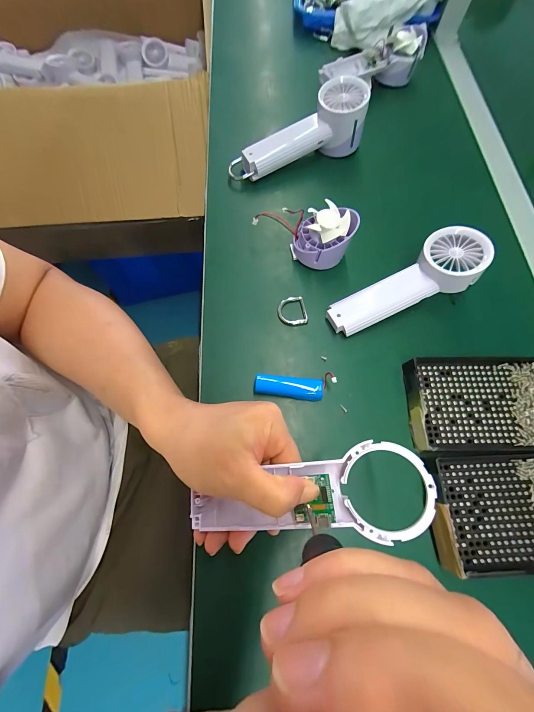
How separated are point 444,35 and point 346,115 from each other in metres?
0.368

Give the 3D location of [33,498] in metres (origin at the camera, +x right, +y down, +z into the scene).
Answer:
(-0.218, 0.133, 0.266)

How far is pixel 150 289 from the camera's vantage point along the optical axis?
3.750ft

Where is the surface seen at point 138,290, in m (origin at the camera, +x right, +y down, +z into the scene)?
(-0.513, -0.261, 1.143)

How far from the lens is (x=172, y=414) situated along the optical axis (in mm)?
213

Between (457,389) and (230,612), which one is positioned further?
(457,389)

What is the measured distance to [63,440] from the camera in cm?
30.8

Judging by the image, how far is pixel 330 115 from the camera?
0.356m

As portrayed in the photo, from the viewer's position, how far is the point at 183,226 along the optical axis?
67.7cm

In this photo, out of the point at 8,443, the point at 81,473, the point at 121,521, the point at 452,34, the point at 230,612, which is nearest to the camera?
the point at 230,612

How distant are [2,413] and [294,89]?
743 mm

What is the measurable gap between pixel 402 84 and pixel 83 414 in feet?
2.176

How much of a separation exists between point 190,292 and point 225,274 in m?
0.835

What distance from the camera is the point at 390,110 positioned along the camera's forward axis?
438mm

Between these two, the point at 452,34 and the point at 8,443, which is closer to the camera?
the point at 8,443

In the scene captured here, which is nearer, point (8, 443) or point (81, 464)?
point (8, 443)

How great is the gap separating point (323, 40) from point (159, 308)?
957 mm

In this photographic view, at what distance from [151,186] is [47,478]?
521mm

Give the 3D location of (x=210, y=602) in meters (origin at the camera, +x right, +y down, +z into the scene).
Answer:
(-0.040, 0.175, 0.203)

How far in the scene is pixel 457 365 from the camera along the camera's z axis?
0.945 ft

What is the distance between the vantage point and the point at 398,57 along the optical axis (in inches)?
16.78

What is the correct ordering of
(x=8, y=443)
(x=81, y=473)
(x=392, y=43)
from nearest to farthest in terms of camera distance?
1. (x=8, y=443)
2. (x=81, y=473)
3. (x=392, y=43)

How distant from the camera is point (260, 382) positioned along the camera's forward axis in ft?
0.899
